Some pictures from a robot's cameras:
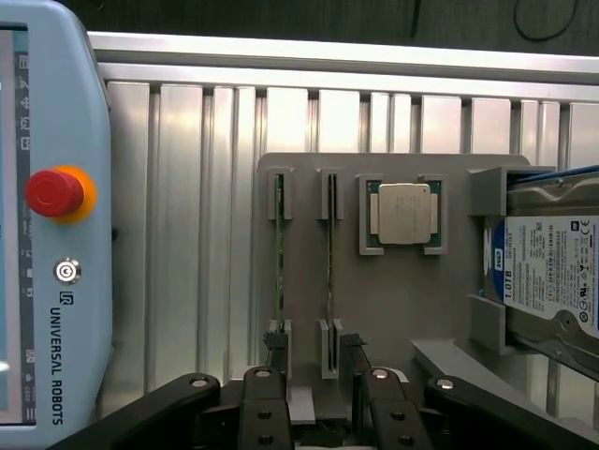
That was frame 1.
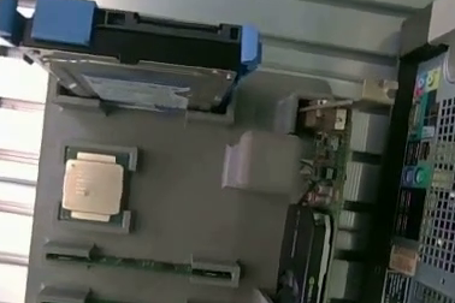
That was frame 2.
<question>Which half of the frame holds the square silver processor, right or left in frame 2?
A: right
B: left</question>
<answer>B</answer>
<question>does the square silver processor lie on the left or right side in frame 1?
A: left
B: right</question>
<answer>B</answer>
